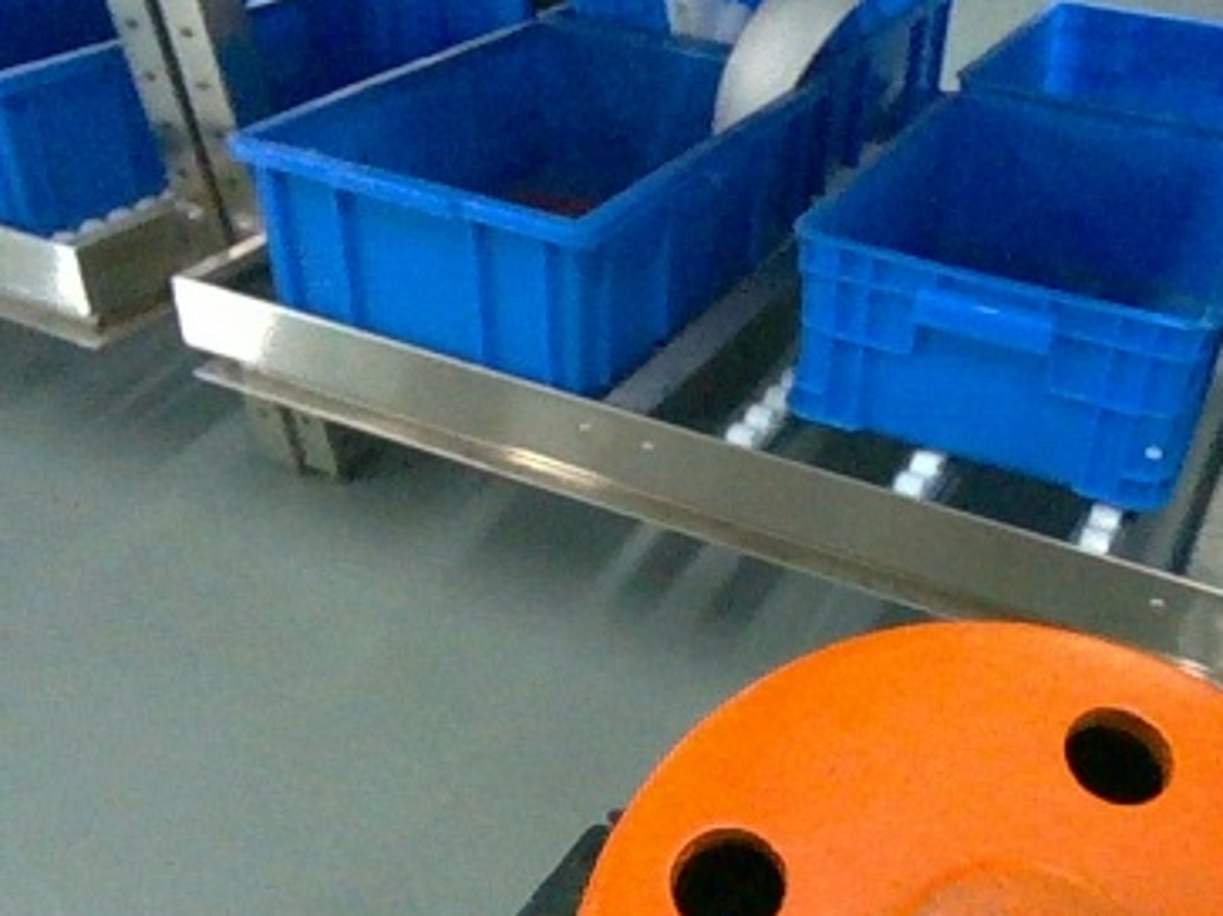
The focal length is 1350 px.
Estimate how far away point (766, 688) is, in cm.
7.8
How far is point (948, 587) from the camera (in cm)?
103.6
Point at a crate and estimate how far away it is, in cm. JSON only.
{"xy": [520, 247], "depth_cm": 105.1}
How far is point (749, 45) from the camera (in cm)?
138.8
